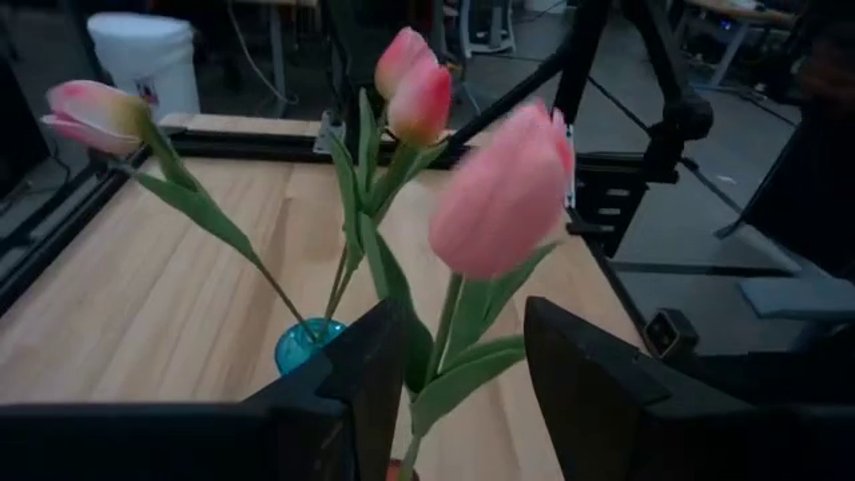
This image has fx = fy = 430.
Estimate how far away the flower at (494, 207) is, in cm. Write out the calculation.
True size ~ 4.8 cm
Edges: (446, 263), (563, 130)
Apparent size = sqrt((563 - 446)**2 + (263 - 130)**2) = 177 px
Distance from the camera = focal length * true size / apparent size = 430 * 4.8 / 177 = 11.7 cm
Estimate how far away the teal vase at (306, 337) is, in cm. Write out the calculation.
True size ~ 5.4 cm
Edges: (275, 361), (326, 322)
Apparent size = sqrt((326 - 275)**2 + (361 - 322)**2) = 64 px
Distance from the camera = focal length * true size / apparent size = 430 * 5.4 / 64 = 36.3 cm
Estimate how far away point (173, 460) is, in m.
0.04
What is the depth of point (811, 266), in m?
2.13
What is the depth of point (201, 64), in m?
3.36
